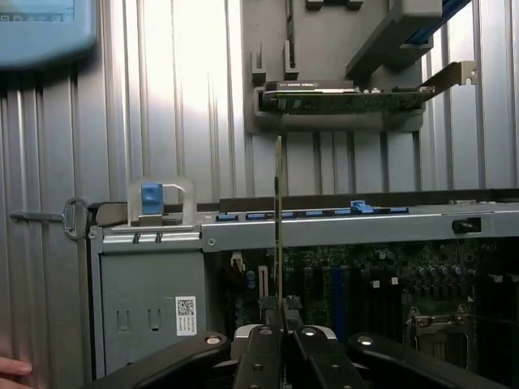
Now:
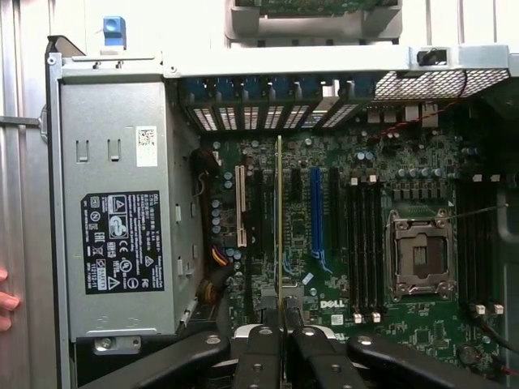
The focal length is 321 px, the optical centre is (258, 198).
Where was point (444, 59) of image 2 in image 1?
[479, 226]
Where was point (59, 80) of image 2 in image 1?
[100, 254]
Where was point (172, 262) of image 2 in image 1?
out of view
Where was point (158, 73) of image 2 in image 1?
[197, 247]
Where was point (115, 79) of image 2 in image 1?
[155, 251]
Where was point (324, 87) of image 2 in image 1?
hidden
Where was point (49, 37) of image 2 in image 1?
[90, 208]
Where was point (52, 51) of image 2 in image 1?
[92, 224]
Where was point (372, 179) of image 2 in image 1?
[394, 281]
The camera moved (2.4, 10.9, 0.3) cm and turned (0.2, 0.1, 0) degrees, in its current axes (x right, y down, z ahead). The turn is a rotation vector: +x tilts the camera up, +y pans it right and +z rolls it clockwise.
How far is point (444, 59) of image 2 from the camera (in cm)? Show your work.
In image 1: (479, 226)
Lens distortion: small
Without the rotation = (479, 226) rotated by (-0.2, -0.1, 0) degrees = (478, 227)
Parallax in y = 227 - 59 = 168 px
Pixels from centre = 227 - 198 = 29 px
Depth = (focal length × move down - pixels from centre × move ahead) / parallax = (321 × 10.9 - 29 × 0.3) / 168 = (3498.9 - 8.7) / 168 = 3490.2 / 168 = 20.8 cm
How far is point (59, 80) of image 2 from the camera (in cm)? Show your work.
In image 1: (100, 254)
Lens distortion: small
Without the rotation = (100, 254) rotated by (-0.2, -0.1, 0) degrees = (99, 255)
Parallax in y = 255 - 80 = 175 px
Pixels from centre = 255 - 198 = 57 px
Depth = (focal length × move down - pixels from centre × move ahead) / parallax = (321 × 10.9 - 57 × 0.3) / 175 = (3498.9 - 17.1) / 175 = 3481.8 / 175 = 19.9 cm
